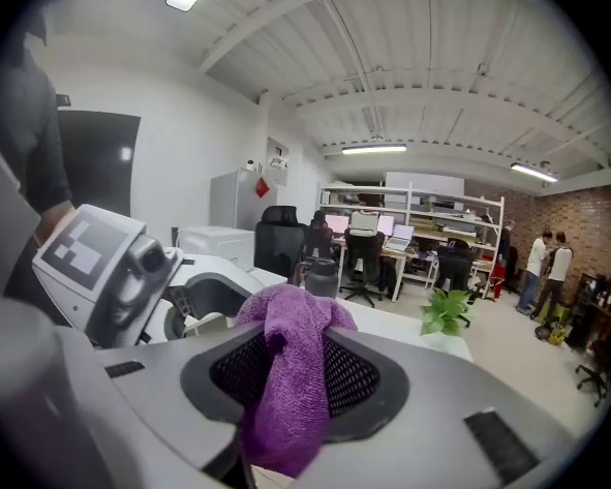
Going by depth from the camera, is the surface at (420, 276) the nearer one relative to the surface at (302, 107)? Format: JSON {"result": false}
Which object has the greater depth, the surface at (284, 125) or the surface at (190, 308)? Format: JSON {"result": "surface at (284, 125)"}
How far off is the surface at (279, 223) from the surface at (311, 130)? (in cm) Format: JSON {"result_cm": 264}
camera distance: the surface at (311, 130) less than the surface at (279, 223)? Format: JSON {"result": false}
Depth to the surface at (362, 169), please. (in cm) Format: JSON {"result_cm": 356}
